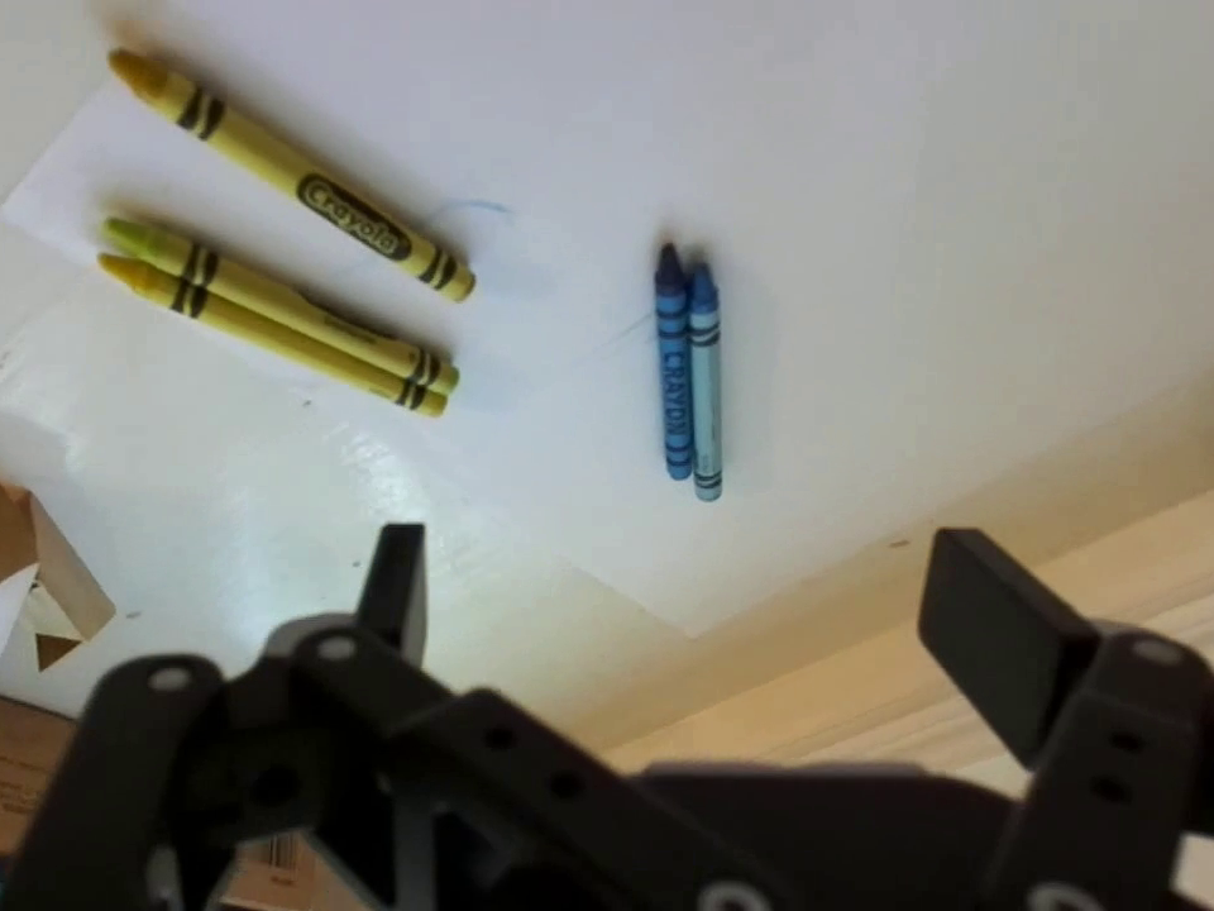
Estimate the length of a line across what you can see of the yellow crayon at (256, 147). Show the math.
Real size ≈ 8.7 cm
Opposite edges: (110, 54), (473, 287)
Size in pixels = sqrt((473 - 110)^2 + (287 - 54)^2) = 431 px
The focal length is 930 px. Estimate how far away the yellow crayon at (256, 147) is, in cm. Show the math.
Depth = focal length * real size / size in pixels = 930 * 8.7 / 431 = 18.8 cm
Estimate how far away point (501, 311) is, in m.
0.23
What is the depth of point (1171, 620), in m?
0.32
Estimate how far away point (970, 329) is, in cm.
26.1
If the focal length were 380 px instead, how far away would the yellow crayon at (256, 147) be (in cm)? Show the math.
Depth = focal length * real size / size in pixels = 380 * 8.7 / 431 = 7.7 cm
